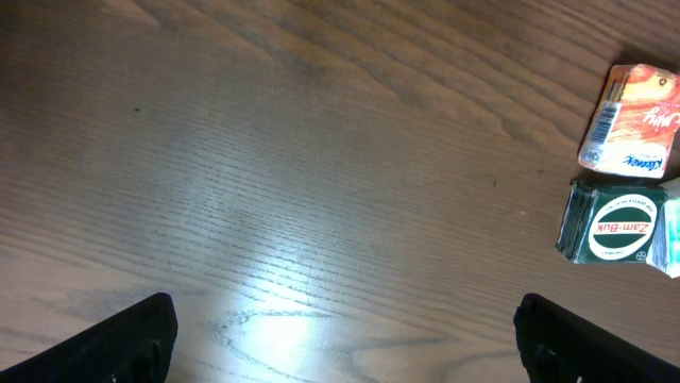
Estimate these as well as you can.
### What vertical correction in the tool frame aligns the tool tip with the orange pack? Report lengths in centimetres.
1.5 up

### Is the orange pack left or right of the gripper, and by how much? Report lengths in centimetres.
20.1 to the right

